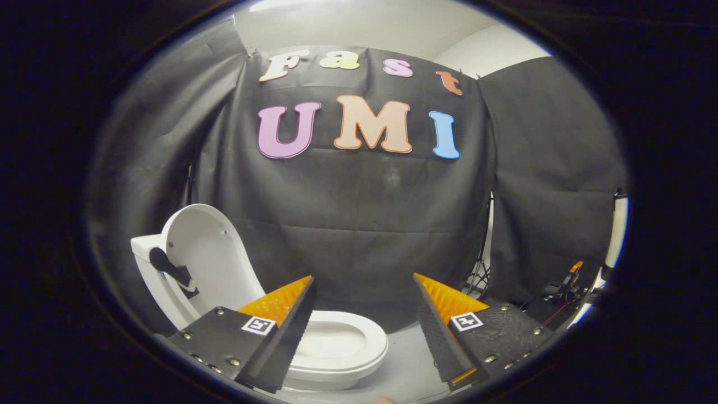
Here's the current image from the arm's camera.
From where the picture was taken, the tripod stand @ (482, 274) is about 107.8 centimeters away.
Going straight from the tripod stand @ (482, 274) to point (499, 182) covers 76.9 centimeters.
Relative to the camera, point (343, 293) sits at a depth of 78.3 centimeters.
